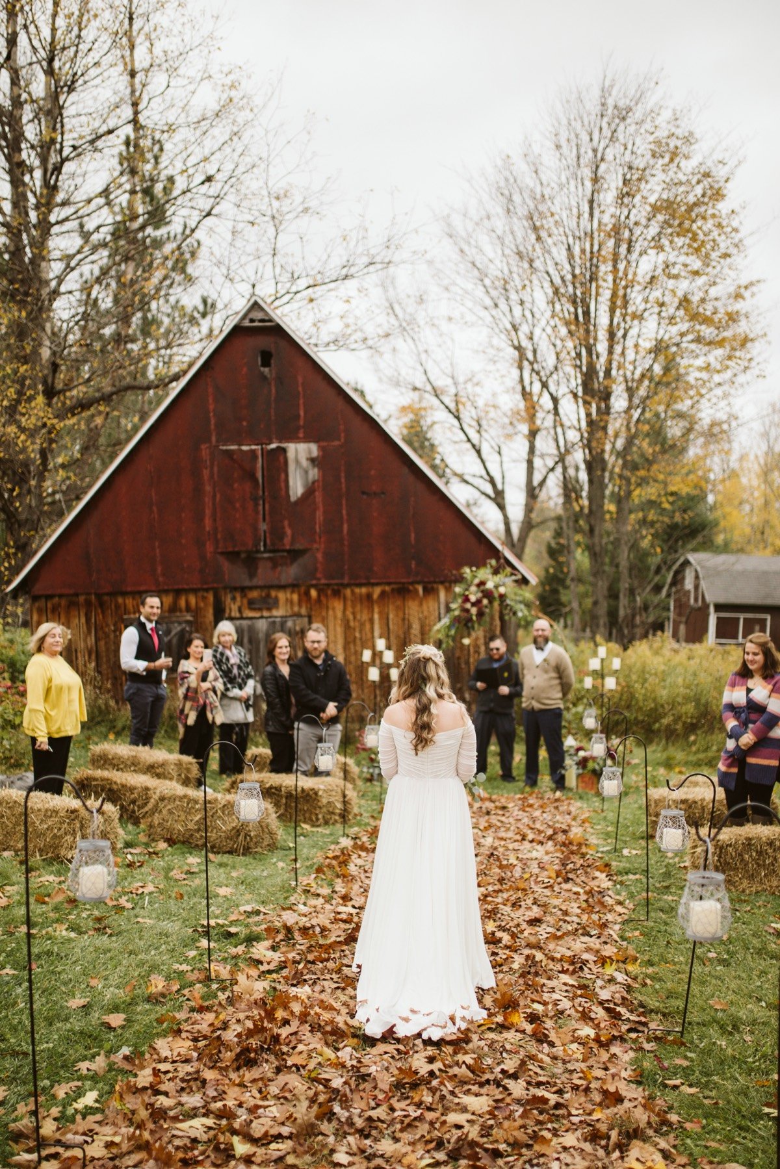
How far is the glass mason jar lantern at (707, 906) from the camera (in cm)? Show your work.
Opposite edges: (704, 870), (704, 942)
Actual size ≈ 31.8 cm
Size in pixels = 942 − 870 = 72 px
Focal length ≈ 900 px
Depth = focal length × actual size ÷ size in pixels = 900 × 31.8 ÷ 72 = 397.5 cm
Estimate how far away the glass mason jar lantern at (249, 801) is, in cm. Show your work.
Opposite edges: (249, 782), (249, 822)
Actual size ≈ 27.8 cm
Size in pixels = 822 − 782 = 40 px
Depth = focal length × actual size ÷ size in pixels = 900 × 27.8 ÷ 40 = 625.5 cm
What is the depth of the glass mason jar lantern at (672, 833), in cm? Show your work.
Opposite edges: (672, 809), (672, 852)
Actual size ≈ 25.9 cm
Size in pixels = 852 − 809 = 43 px
Depth = focal length × actual size ÷ size in pixels = 900 × 25.9 ÷ 43 = 542.1 cm
